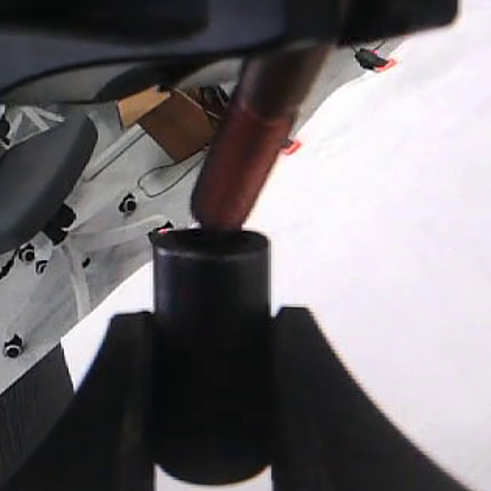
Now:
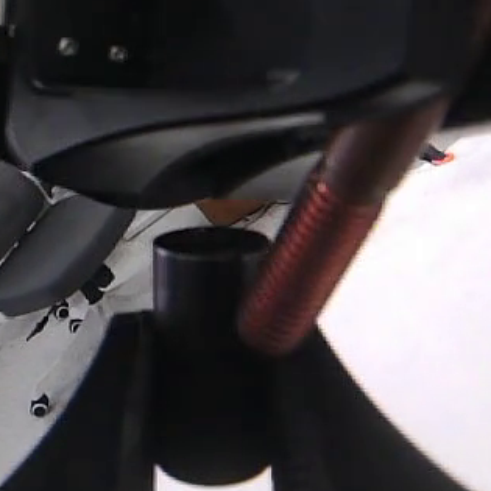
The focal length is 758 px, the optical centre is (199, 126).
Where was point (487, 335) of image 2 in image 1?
[429, 230]
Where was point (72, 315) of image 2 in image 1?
[38, 257]
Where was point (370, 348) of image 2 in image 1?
[318, 253]
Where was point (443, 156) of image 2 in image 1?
[384, 62]
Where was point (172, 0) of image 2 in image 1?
moved
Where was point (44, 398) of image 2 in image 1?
[16, 339]
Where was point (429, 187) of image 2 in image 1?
[374, 93]
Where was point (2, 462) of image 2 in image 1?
out of view
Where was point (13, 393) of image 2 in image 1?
out of view
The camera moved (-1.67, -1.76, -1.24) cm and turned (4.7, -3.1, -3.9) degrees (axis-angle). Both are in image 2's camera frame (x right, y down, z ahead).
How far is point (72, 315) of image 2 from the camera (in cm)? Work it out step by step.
In image 1: (38, 257)
Lens distortion: small
With the camera's turn undone = (38, 257) rotated by (-4.7, 3.1, 3.9) degrees = (67, 310)
Shift in x = 67 - 72 = -5 px, too small to triangulate
Estimated depth ≈ 268.0 cm
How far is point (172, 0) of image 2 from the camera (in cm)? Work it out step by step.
In image 1: it moved, so can't triangulate
Estimated depth ≈ 11.2 cm
